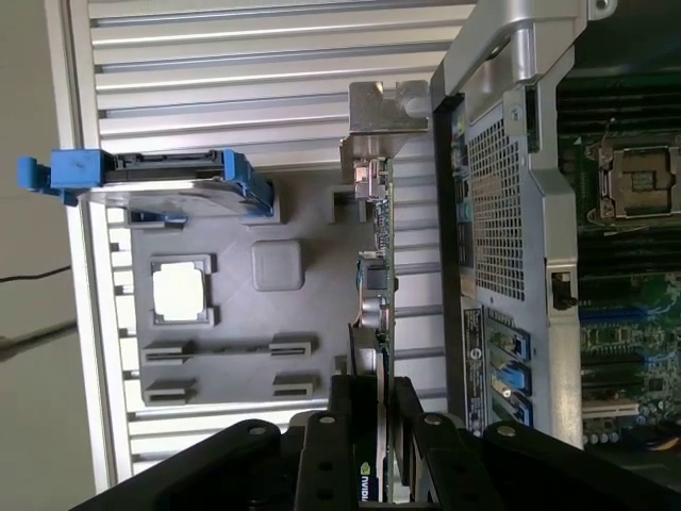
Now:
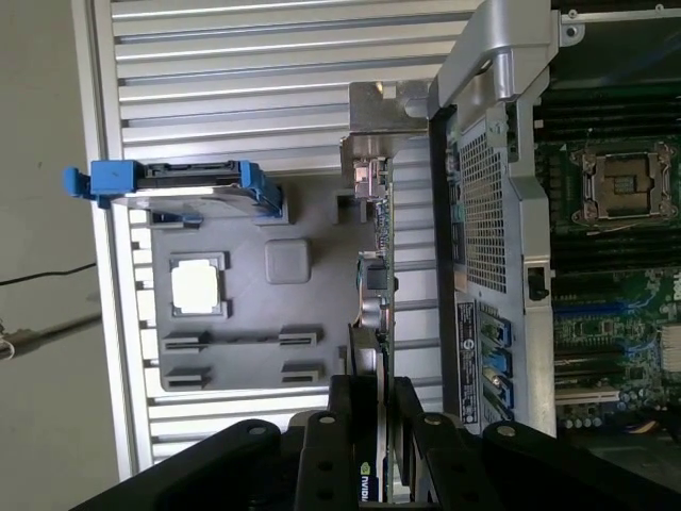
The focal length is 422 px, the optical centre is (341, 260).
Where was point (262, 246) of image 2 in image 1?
[251, 247]
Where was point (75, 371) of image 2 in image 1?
[61, 376]
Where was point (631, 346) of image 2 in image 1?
[651, 355]
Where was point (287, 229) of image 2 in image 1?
[279, 229]
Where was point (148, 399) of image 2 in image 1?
[128, 414]
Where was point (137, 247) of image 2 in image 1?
[116, 249]
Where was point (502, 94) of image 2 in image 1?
[522, 75]
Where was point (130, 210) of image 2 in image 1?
[107, 208]
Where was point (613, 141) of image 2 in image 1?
[631, 134]
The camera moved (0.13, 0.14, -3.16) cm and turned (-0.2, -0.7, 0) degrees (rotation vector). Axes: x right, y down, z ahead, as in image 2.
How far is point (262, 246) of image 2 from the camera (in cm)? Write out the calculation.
Match in image 1: (251, 247)
Lens distortion: small
Corrected for the turn = (251, 247) rotated by (0.2, 0.7, 0) degrees = (256, 246)
Disparity in x = 256 - 262 = -6 px, too small to triangulate
Depth ~ 40.6 cm
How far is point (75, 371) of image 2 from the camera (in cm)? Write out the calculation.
Match in image 1: (61, 376)
Lens distortion: small
Corrected for the turn = (61, 376) rotated by (0.2, 0.7, 0) degrees = (69, 374)
Disparity in x = 69 - 75 = -6 px, too small to triangulate
Depth ~ 126.1 cm
